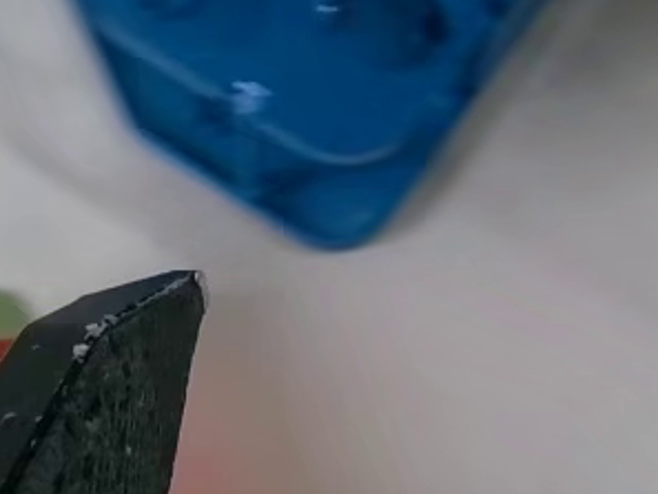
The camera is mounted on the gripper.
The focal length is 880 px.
Input: Estimate how far from the lens pixel <25, 437> is.
A: 0.040 m
B: 0.065 m
C: 0.107 m
Output: B
Input: How much depth separates the rack at <273, 80> from pixel <111, 156>?
A: 0.040 m
B: 0.134 m
C: 0.022 m
D: 0.073 m
Output: A
Input: How far is pixel <240, 189> from where the picture was taken?
A: 0.066 m
B: 0.038 m
C: 0.204 m
D: 0.116 m
Output: C
Input: camera to pixel <313, 67> distance pls
A: 0.356 m
B: 0.172 m
C: 0.734 m
D: 0.083 m
Output: B
Input: Camera distance of pixel <543, 58>?
A: 0.119 m
B: 0.228 m
C: 0.834 m
D: 0.436 m
Output: B
Input: how far apart pixel <25, 437> and the rack at <273, 80>
A: 0.116 m
B: 0.183 m
Output: A
Input: How far apart, point to point, are pixel <45, 138> and pixel <329, 215>?
A: 0.013 m
B: 0.040 m
C: 0.069 m
D: 0.023 m
Output: C
